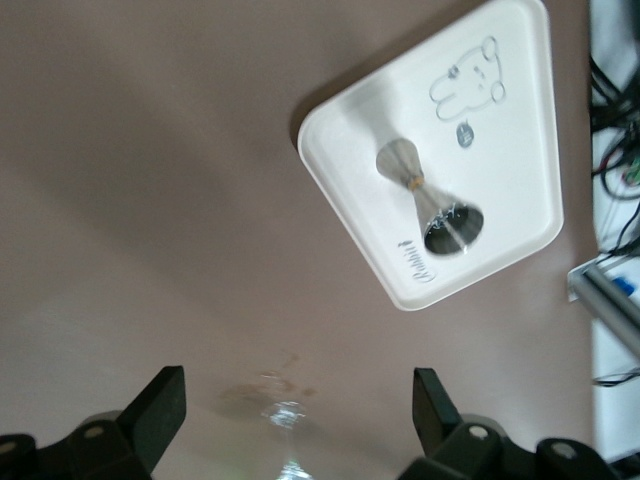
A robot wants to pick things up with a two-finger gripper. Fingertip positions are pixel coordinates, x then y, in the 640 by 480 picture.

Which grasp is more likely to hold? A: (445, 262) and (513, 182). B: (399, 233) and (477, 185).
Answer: B

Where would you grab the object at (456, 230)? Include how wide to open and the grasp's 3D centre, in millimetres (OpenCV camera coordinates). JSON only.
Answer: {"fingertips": [[403, 239], [478, 185]], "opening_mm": 68, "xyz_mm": [90, -24, 298]}

